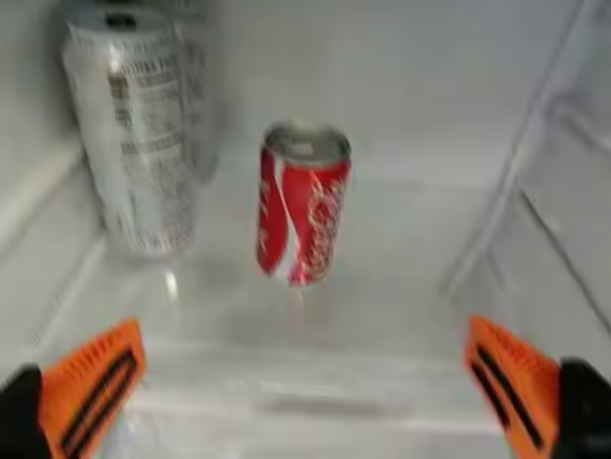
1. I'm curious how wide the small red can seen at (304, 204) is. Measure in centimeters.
Around 5.2 cm, I'd say.
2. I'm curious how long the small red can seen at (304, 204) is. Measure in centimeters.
close to 11.2 cm
